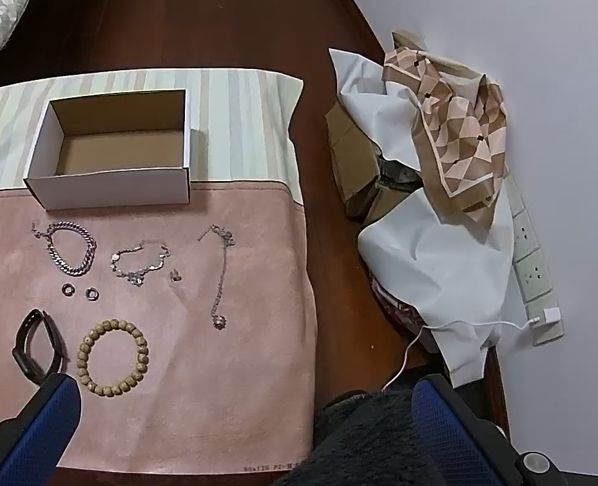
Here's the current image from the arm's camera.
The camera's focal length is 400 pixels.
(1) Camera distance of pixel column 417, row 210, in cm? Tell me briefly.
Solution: I'd say 83.4 cm.
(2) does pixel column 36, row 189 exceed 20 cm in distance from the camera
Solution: yes
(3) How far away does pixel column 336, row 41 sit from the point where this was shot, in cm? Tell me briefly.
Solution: Around 137.3 cm.
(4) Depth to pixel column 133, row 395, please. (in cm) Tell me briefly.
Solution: The camera is 34.5 cm from pixel column 133, row 395.
